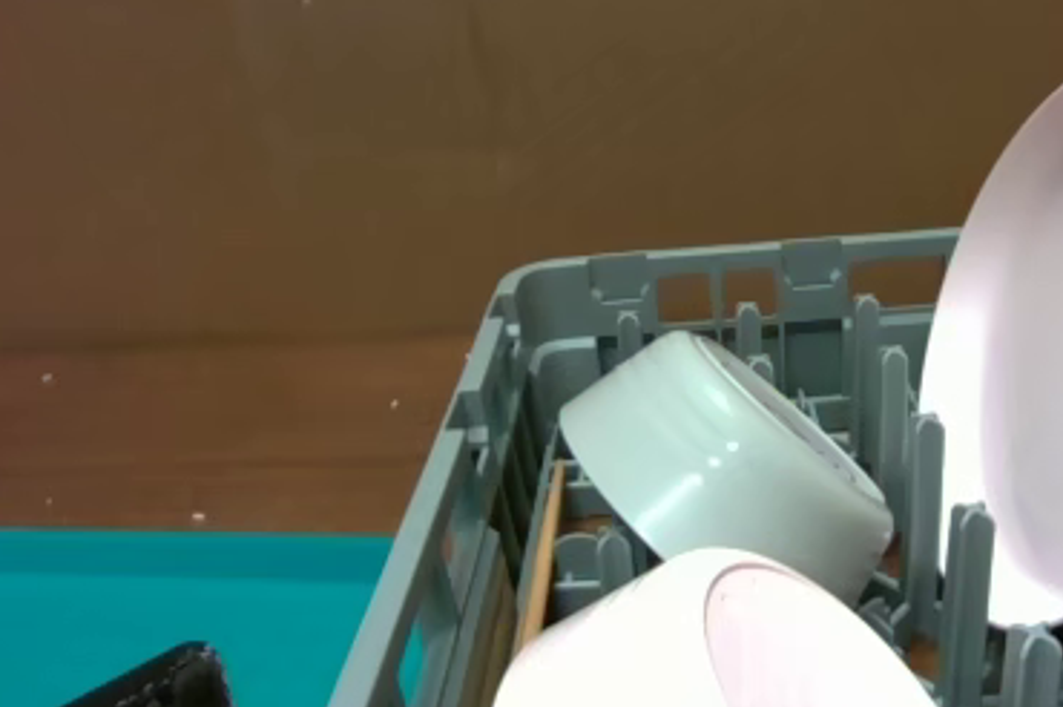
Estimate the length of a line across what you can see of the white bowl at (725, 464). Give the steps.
Physical size: about 10.3 cm
Edges: (610, 373), (855, 599)
Apparent size = sqrt((855 - 610)^2 + (599 - 373)^2) = 333 px
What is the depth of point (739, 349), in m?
0.459
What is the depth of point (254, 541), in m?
0.409
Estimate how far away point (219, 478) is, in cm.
49.2
